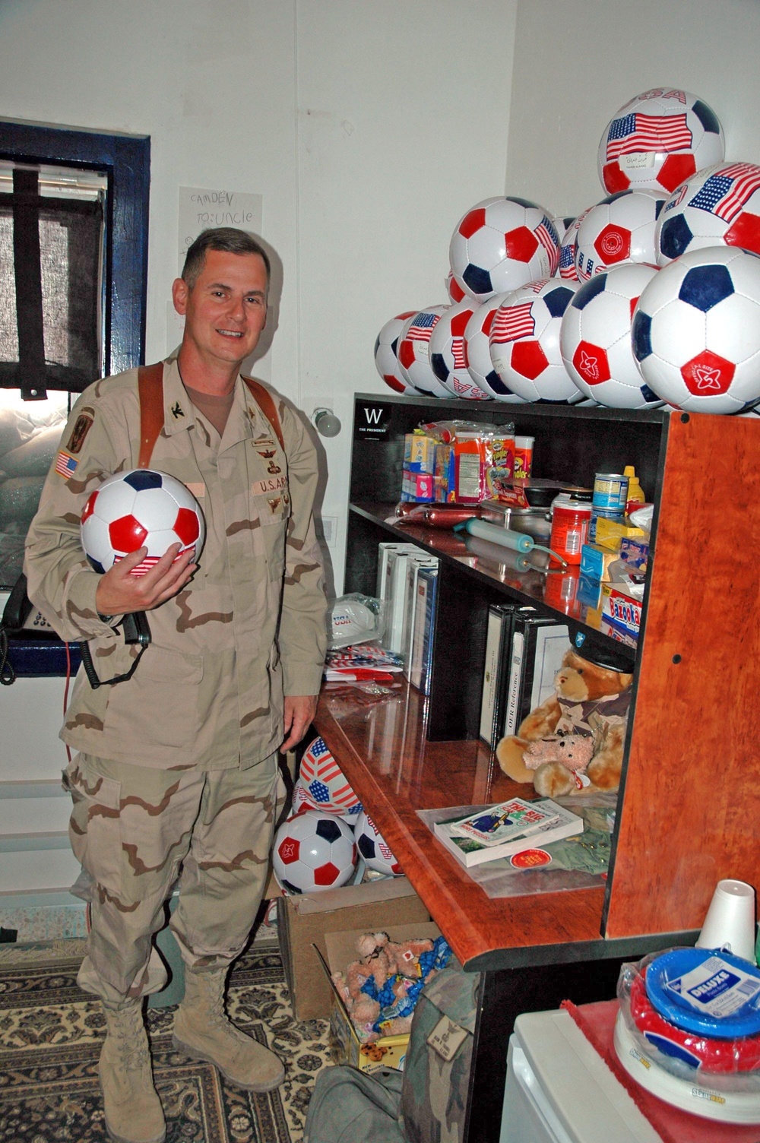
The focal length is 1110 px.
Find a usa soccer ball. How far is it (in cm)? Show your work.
Position in the image: (607, 338)
Edge pixels: (607, 271), (608, 405)
Size in the image = √((608 − 607)² + (405 − 271)²) = 134 px
Physical size ≈ 19.9 cm
Distance from the camera = focal length × physical size / size in the image = 1110 × 19.9 / 134 = 164.8 cm
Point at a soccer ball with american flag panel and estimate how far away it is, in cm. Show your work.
Position in the image: (658, 142)
Edge pixels: (599, 168), (717, 117)
Size in the image = √((717 − 599)² + (168 − 117)²) = 129 px
Physical size ≈ 21.3 cm
Distance from the camera = focal length × physical size / size in the image = 1110 × 21.3 / 129 = 183.3 cm
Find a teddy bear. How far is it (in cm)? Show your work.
Position in the image: (573, 732)
Edge pixels: (535, 788), (614, 671)
Size in the image = √((614 − 535)² + (788 − 671)²) = 141 px
Physical size ≈ 25.5 cm
Distance from the camera = focal length × physical size / size in the image = 1110 × 25.5 / 141 = 200.7 cm
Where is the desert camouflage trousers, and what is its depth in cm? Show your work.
Position in the image: (160, 853)
Edge pixels: (103, 997), (213, 770)
Size in the image = √((213 − 103)² + (997 − 770)²) = 252 px
Physical size ≈ 47.6 cm
Distance from the camera = focal length × physical size / size in the image = 1110 × 47.6 / 252 = 209.7 cm
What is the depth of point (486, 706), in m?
2.224
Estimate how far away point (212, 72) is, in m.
2.742
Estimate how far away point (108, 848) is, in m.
2.025
